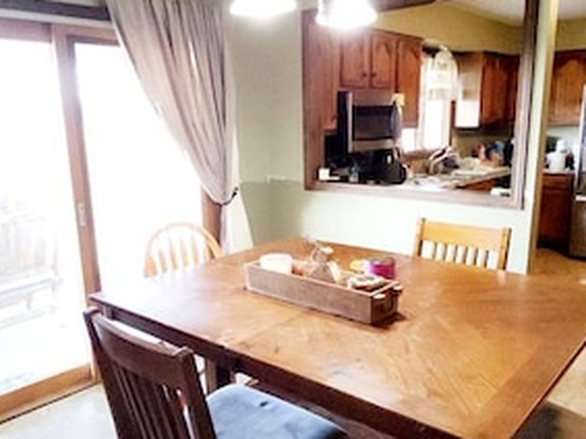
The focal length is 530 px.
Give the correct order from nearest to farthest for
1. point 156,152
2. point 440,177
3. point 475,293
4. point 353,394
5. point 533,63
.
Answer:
point 353,394 < point 475,293 < point 533,63 < point 156,152 < point 440,177

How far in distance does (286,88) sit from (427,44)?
207 centimetres

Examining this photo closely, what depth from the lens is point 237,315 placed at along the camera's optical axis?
1.63 metres

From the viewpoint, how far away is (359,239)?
3451 mm

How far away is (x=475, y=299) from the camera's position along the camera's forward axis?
1.73m

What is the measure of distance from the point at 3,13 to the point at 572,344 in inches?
103

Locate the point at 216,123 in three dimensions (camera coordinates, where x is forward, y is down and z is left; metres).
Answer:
(3.23, -0.56, 0.46)

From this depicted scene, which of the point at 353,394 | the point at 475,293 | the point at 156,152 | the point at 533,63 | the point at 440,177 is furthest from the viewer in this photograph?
the point at 440,177

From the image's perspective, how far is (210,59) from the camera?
3170 millimetres

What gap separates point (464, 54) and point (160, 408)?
5.41 metres

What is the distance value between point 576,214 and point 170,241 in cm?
427

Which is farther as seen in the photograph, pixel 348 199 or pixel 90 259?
pixel 348 199

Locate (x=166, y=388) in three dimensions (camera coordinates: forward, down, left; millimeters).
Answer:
(1098, 362, 269)

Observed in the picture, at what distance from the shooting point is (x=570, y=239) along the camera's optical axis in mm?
5305

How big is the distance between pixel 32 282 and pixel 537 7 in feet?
9.33

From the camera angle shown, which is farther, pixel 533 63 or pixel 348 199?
pixel 348 199

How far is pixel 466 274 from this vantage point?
1997 millimetres

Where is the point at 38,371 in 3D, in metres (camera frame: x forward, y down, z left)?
(2.83, 0.84, 1.40)

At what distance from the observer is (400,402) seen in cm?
111

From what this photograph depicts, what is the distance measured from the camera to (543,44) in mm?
2505

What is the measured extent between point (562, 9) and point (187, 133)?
395cm

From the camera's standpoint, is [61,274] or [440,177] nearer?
[61,274]

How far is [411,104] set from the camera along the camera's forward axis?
15.3 ft
